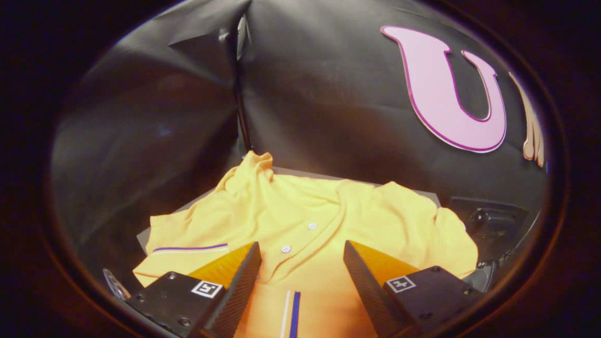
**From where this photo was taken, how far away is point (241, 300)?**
~6.8 centimeters.

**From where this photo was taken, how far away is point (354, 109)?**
~29.7 centimeters.

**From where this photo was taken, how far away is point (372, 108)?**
~28.0 centimeters.

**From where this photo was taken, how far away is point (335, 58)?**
~26.3 centimeters.

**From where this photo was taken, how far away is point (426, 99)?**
~22.1 centimeters.

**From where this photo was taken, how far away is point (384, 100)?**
~26.3 centimeters.

